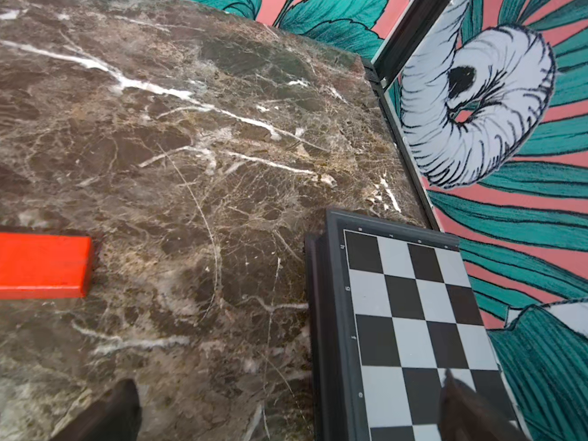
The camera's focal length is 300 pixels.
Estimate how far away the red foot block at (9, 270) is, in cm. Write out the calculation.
Physical size ≈ 3.1 cm
Edge pixels: (9, 233), (9, 298)
Size in pixels = 298 - 233 = 65 px
Distance from the camera = focal length × physical size / size in pixels = 300 × 3.1 / 65 = 14.3 cm
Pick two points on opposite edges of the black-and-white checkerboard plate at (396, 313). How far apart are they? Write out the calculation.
Physical size ≈ 12.8 cm
Edge pixels: (313, 349), (488, 339)
Size in pixels = √((488 - 313)² + (349 - 339)²) = 175 px
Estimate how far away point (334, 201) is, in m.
0.276
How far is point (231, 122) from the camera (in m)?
0.274
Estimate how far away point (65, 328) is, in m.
0.159
